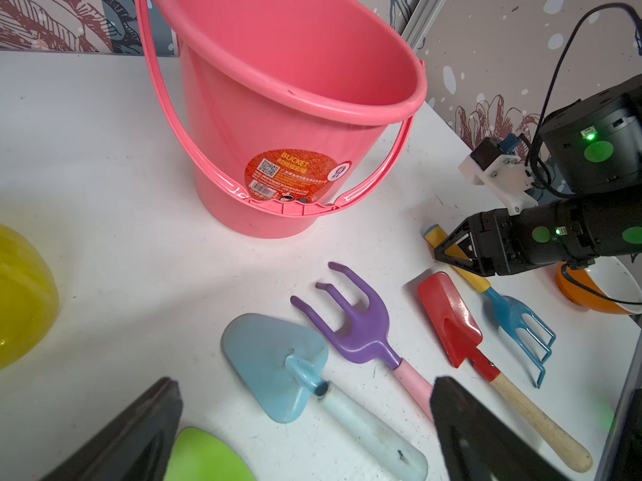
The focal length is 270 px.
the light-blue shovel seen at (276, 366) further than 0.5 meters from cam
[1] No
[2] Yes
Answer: 1
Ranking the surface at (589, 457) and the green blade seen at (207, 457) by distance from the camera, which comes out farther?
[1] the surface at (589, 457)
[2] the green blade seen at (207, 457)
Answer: 1
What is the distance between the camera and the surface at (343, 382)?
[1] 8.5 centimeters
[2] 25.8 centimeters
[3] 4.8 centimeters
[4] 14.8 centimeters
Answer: 2
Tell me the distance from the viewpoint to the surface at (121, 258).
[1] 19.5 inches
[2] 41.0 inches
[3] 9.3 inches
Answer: 3
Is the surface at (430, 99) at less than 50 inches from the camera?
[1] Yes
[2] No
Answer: 1
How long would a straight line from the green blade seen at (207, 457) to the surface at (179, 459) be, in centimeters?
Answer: 1.7 centimeters
